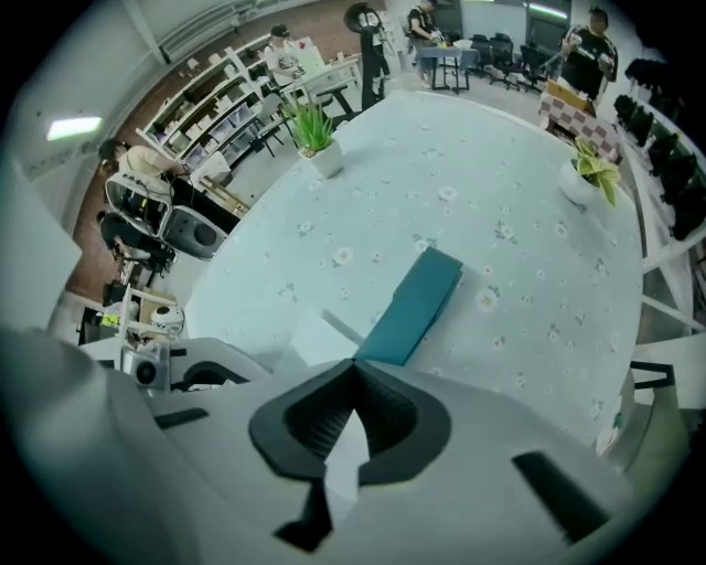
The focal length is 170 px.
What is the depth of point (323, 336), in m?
0.161
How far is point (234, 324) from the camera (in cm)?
20.6
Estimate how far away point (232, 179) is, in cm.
238.0
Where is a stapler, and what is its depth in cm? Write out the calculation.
Location: (415, 305)
Endpoints: (391, 299), (431, 325)
Size in the image = √((431 - 391)² + (325 - 299)²) = 48 px
Actual size ≈ 3.2 cm
Distance = focal length · actual size / size in the image = 170 · 3.2 / 48 = 11.3 cm
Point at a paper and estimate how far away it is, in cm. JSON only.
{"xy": [313, 338], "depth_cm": 16.3}
